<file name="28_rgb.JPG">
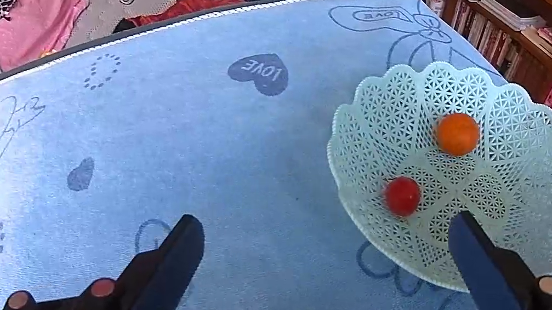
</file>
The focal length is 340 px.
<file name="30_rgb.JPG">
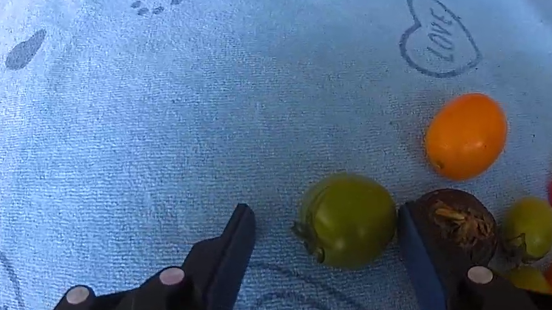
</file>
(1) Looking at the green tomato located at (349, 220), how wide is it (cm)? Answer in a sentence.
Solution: It measures about 3.6 centimeters.
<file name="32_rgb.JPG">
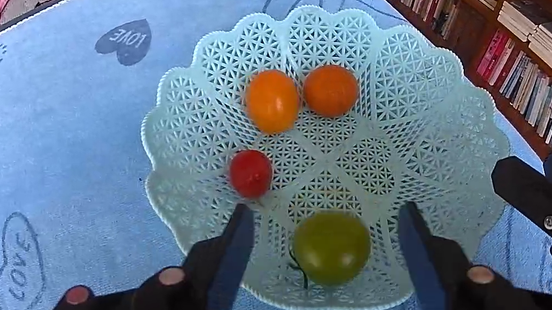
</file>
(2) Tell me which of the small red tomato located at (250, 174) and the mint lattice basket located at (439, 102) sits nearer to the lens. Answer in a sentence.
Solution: The small red tomato is in front.
